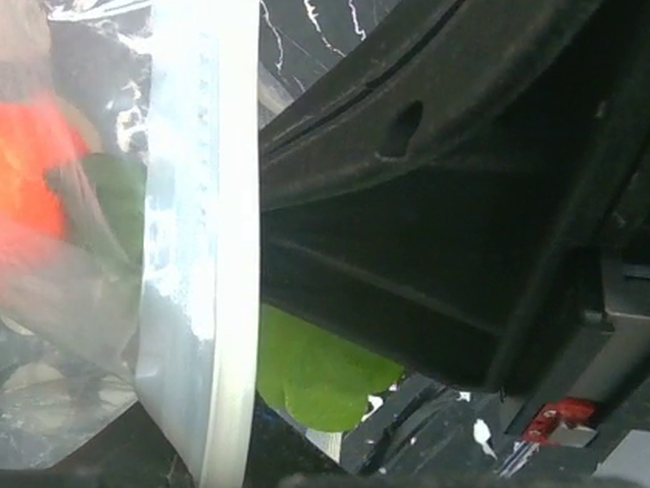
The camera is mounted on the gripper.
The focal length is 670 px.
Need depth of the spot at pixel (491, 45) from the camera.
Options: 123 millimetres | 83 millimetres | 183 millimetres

83 millimetres

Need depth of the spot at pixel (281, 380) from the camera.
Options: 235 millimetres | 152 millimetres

152 millimetres

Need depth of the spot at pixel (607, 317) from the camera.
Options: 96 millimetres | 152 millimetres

96 millimetres

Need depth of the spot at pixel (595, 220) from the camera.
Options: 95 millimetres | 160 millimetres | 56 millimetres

95 millimetres

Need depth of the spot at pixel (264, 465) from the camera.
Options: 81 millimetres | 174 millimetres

81 millimetres

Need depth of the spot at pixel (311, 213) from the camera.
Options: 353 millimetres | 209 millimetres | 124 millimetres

124 millimetres

